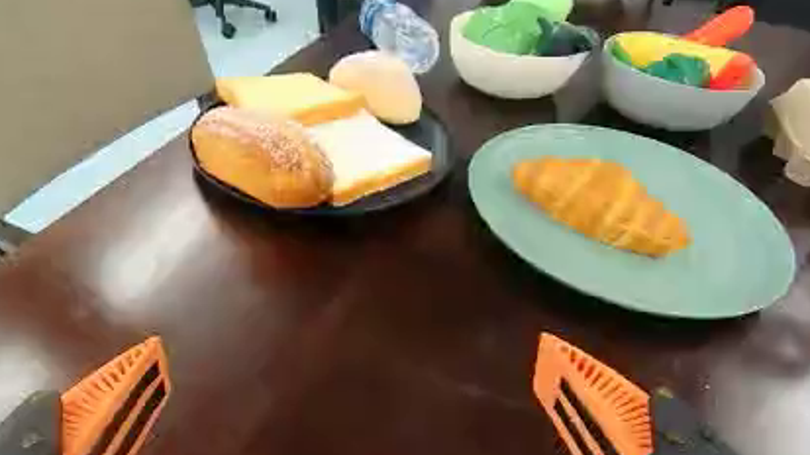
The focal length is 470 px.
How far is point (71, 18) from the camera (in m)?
0.609
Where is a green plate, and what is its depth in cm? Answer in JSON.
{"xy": [728, 277], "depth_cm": 35.5}
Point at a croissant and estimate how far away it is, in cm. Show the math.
Location: (603, 201)
Edges: (586, 235), (621, 165)
Size in the image = √((621 - 586)² + (235 - 165)²) = 78 px
Actual size ≈ 6.4 cm
Distance = focal length × actual size / size in the image = 470 × 6.4 / 78 = 38.6 cm
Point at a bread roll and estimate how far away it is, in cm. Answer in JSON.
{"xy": [263, 157], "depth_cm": 35.2}
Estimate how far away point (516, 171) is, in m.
0.426
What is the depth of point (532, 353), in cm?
30.4
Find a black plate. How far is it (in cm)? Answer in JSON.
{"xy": [436, 153], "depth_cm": 46.5}
